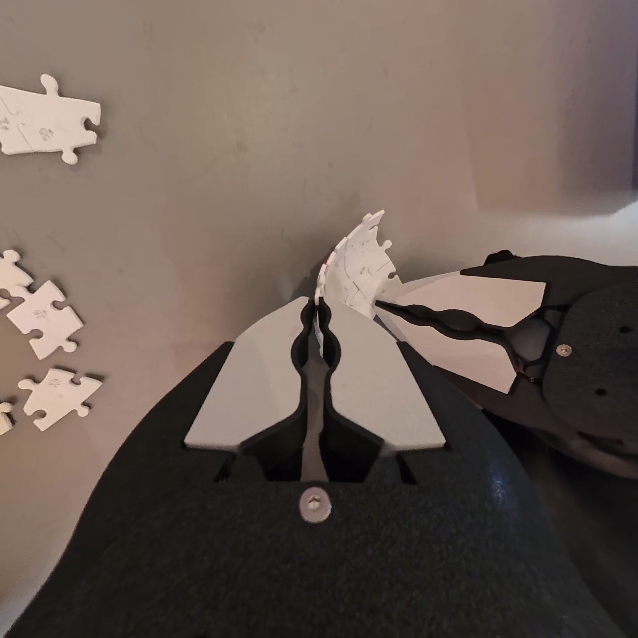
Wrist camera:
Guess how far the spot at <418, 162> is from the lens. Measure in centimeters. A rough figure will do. Somewhere near 18 centimeters.
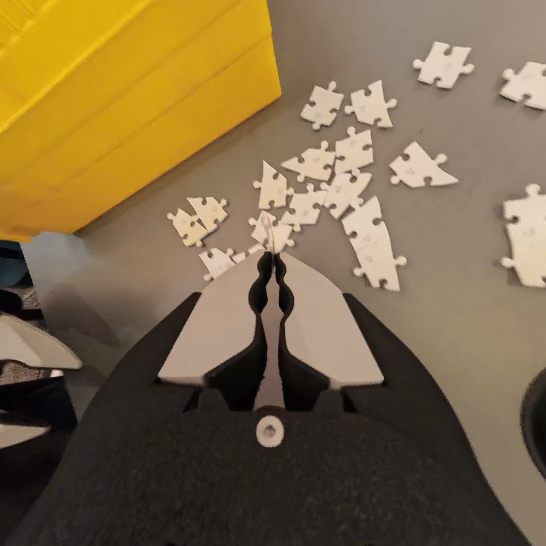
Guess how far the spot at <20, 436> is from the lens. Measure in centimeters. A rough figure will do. Somewhere near 14 centimeters.
